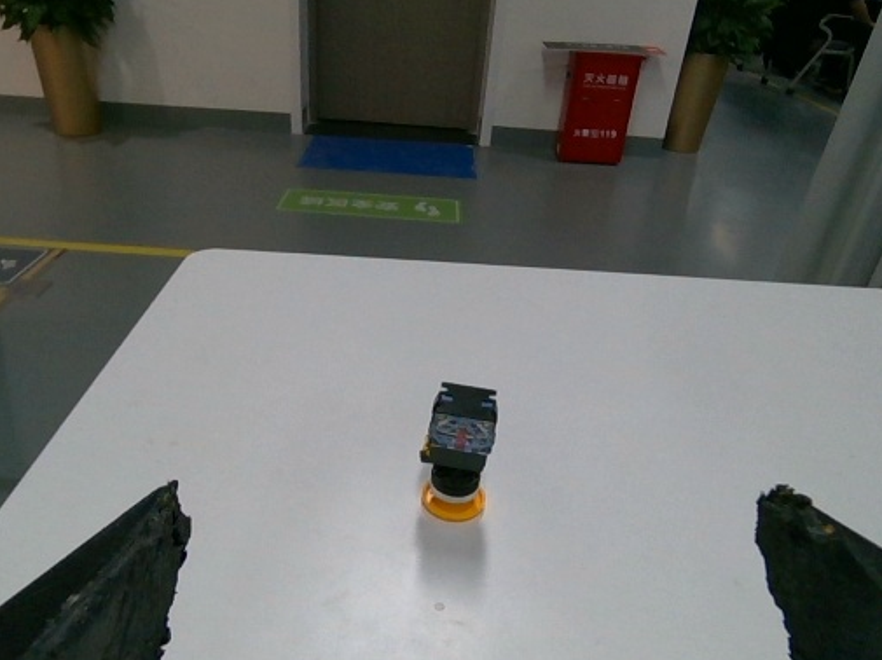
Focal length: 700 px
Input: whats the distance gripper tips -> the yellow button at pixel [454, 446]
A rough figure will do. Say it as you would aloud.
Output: Twenty-six centimetres
